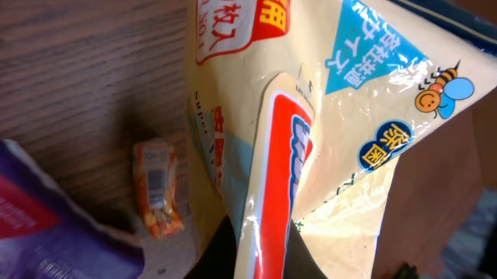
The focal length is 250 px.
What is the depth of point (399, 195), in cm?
44.4
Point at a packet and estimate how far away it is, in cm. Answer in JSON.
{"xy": [154, 155], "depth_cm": 18.2}
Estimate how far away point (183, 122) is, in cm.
24.4
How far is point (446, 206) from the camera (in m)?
0.542
